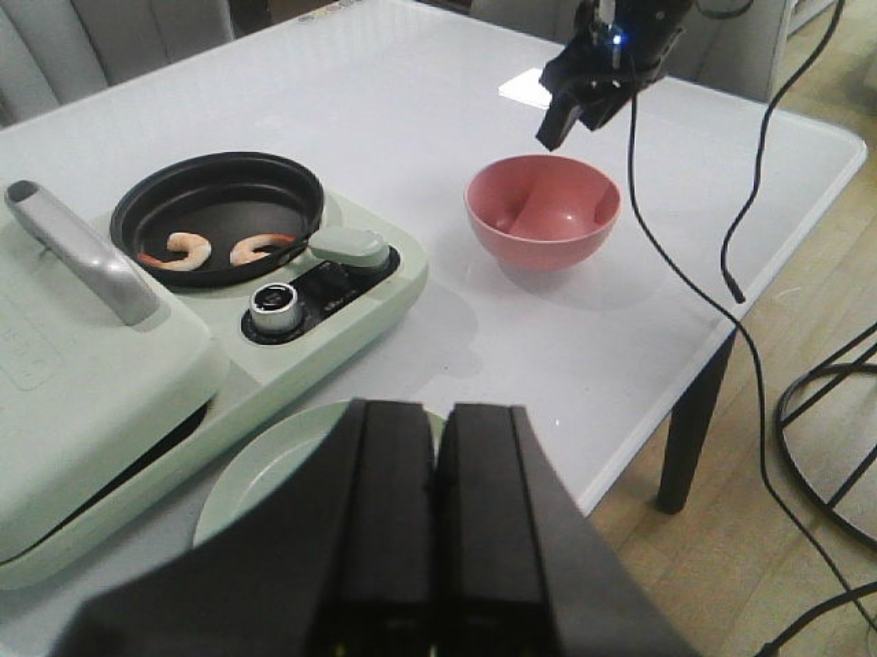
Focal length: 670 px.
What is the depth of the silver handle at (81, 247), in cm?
36.5
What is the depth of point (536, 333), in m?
0.541
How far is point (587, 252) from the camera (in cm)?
54.7
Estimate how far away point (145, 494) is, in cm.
39.5
